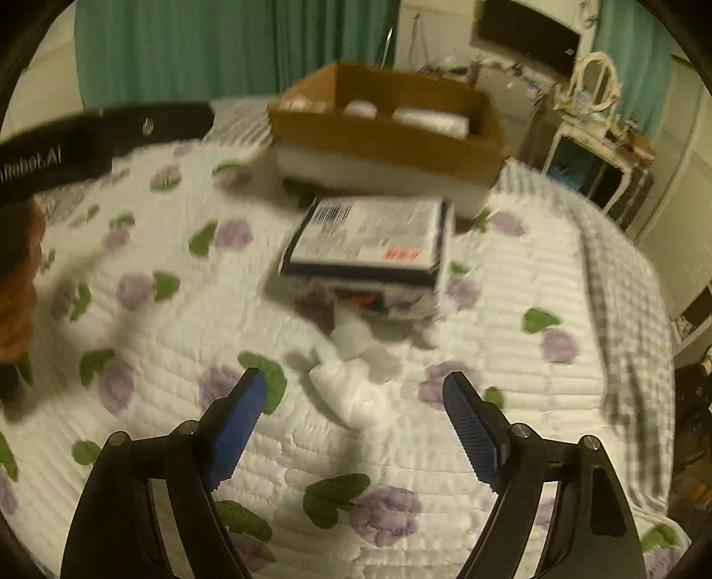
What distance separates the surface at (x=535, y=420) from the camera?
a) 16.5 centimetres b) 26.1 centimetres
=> a
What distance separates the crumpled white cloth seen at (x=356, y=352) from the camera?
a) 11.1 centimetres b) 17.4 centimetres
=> b
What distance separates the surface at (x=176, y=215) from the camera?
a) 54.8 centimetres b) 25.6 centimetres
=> b
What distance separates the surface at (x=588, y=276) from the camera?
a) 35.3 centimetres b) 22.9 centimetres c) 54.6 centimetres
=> b
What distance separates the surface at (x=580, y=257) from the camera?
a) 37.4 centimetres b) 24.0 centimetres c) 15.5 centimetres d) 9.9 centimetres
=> b
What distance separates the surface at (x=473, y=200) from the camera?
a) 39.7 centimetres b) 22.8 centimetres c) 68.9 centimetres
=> b
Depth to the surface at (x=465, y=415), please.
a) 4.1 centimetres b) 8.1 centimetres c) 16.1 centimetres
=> b
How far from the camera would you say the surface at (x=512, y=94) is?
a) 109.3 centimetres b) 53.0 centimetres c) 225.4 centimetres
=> a
